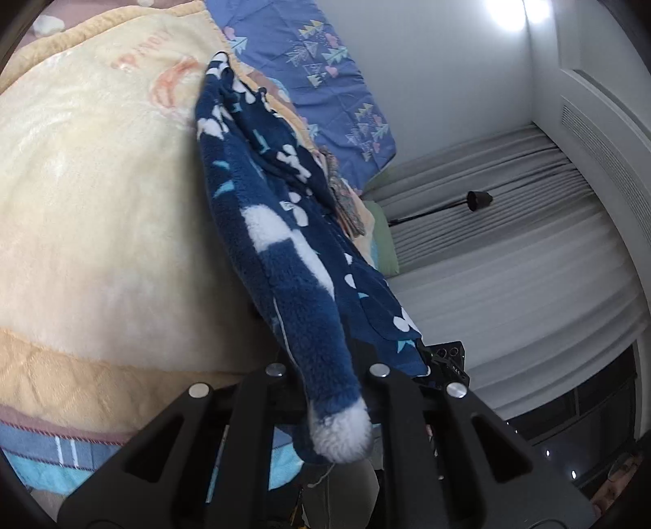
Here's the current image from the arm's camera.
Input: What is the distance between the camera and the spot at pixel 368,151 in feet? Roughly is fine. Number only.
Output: 5
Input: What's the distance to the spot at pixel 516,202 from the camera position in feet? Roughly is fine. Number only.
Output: 4
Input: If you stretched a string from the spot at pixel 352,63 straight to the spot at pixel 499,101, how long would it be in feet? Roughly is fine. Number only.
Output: 4
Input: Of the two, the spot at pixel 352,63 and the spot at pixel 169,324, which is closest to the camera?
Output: spot at pixel 169,324
